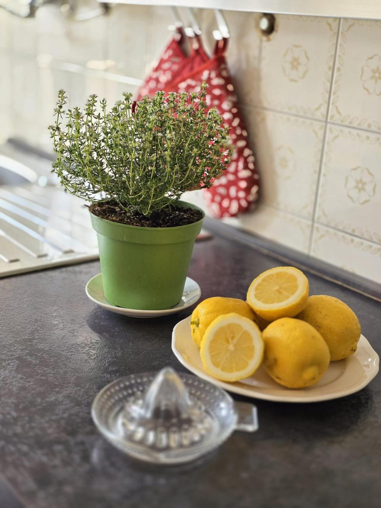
How far is it from the halved lemon at [231, 348] over to the white ceramic plate at [135, 313]? Reply in plain English.
Answer: The halved lemon at [231, 348] and the white ceramic plate at [135, 313] are 18.8 cm apart.
how far away is the green plastic flower pot at [144, 262] from the lemon at [294, 353]
Reply in plain English.
Answer: The real-world distance between the lemon at [294, 353] and the green plastic flower pot at [144, 262] is approximately 23.5 cm.
How far does point [33, 204] sit from point [123, 287]? Reply in plain English.
Answer: Measured in 3D, the distance from point [123, 287] to point [33, 204] is 49.4 cm.
